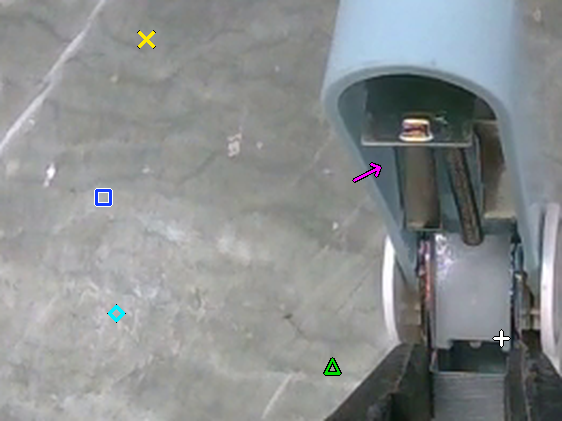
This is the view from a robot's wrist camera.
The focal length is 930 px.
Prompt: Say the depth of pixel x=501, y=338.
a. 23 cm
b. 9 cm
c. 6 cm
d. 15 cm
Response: d

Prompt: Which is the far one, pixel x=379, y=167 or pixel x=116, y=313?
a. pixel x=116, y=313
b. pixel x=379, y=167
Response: a

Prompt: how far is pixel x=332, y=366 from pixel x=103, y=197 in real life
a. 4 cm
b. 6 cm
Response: b

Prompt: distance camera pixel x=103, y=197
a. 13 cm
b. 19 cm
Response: b

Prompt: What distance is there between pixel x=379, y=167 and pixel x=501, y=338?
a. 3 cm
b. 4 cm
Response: b

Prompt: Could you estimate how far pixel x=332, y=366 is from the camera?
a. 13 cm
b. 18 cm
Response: b

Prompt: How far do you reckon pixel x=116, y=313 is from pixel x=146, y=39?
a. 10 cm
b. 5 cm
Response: b

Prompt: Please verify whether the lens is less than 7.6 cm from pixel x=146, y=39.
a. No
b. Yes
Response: a

